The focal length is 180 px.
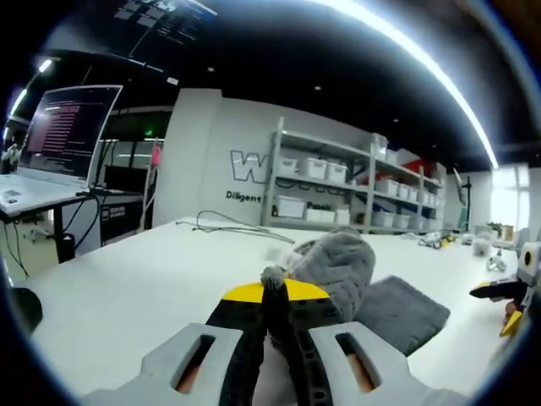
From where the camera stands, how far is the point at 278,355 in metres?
0.137

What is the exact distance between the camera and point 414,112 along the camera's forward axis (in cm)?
237.7

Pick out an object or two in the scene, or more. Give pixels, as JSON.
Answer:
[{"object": "laptop", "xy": [60, 139]}]

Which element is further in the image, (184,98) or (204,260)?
(184,98)

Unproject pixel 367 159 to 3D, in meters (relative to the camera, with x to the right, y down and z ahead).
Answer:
(1.545, -0.712, 2.623)

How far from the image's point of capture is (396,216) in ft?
9.298

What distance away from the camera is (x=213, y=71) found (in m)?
2.355

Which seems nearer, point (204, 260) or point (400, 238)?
point (204, 260)

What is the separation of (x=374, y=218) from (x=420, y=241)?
2.191 metres

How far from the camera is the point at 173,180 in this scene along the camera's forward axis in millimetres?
2578

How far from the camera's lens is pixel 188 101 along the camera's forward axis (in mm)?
2618

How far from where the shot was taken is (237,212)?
8.966ft

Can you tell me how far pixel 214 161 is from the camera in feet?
8.804

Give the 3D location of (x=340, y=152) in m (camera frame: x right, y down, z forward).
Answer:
(1.040, -0.781, 2.605)

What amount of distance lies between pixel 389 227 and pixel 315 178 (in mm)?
1735

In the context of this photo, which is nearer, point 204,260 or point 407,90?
point 204,260

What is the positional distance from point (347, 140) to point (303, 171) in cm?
144.4

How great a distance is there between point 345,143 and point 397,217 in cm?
175.4
